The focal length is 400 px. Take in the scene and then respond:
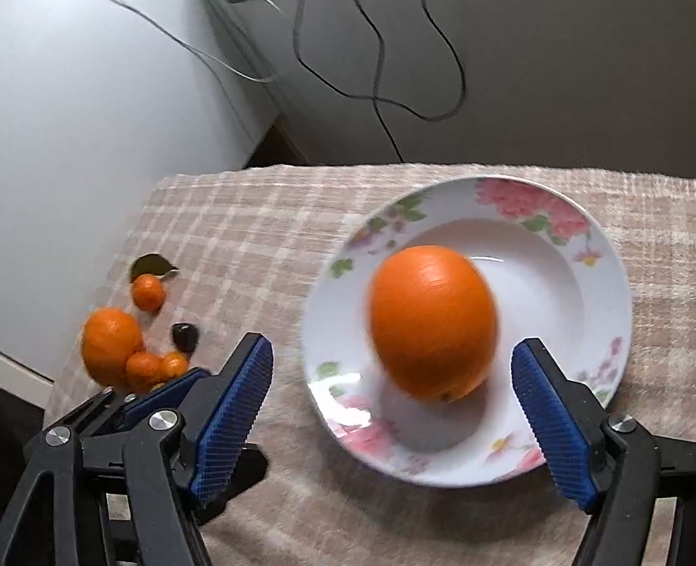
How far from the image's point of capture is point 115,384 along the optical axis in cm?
30.6

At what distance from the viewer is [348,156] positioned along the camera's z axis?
0.76 m

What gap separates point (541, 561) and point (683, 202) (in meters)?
0.23

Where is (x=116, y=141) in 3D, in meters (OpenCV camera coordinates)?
(-0.334, -0.187, 0.464)

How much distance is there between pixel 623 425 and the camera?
6.6cm

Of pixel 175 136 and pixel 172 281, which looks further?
pixel 175 136

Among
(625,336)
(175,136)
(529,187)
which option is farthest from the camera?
(175,136)

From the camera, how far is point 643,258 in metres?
0.19

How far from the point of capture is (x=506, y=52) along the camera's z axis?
42.7 cm

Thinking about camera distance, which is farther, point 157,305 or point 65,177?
point 65,177

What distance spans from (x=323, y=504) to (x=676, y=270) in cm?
24.8

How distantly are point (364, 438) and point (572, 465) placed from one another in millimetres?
131

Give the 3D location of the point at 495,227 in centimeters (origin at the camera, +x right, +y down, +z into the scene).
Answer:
(8.8, -3.3, 22.4)

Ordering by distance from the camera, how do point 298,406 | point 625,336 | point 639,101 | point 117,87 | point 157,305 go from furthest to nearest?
point 117,87 → point 639,101 → point 157,305 → point 298,406 → point 625,336

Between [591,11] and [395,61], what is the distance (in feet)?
0.94

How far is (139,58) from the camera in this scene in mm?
455

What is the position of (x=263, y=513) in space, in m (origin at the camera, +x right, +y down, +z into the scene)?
(-0.056, 0.146, 0.216)

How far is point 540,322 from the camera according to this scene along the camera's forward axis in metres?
0.20

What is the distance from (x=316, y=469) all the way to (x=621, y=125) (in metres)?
0.57

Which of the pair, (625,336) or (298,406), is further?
(298,406)

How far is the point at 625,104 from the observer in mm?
405

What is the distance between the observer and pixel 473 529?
6.51 inches

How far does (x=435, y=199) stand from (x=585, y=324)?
0.12 meters
